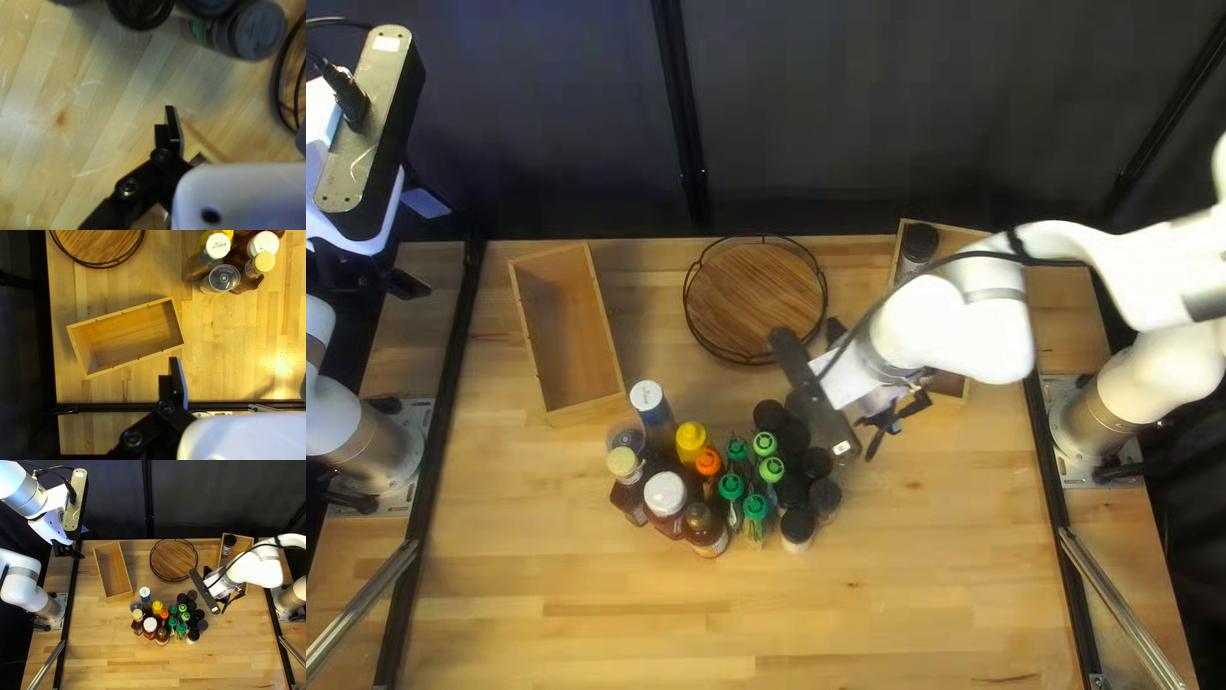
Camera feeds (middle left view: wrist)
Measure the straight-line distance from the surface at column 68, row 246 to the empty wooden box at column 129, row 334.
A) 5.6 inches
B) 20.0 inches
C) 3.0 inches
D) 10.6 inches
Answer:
D)
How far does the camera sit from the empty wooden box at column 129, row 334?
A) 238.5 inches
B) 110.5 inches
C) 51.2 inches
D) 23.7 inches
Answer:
D)
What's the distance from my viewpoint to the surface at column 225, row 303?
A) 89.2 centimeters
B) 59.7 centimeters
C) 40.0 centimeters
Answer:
B)
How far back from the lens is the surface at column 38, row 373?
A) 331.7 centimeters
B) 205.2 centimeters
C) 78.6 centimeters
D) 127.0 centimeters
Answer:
C)
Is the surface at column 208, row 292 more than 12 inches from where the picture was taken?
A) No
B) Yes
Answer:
B)
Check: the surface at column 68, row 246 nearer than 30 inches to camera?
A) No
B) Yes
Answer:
B)
